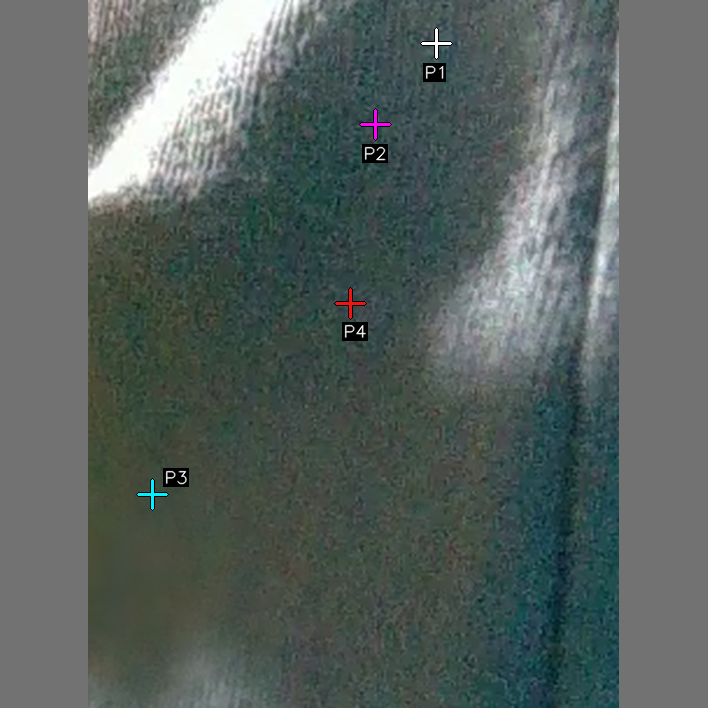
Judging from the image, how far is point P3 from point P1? 4.0 cm
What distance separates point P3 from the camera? 7.2 cm
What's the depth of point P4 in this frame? 6.5 cm
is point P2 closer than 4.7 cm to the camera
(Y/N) N
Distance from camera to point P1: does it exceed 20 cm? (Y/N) N
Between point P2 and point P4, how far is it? 1.3 cm
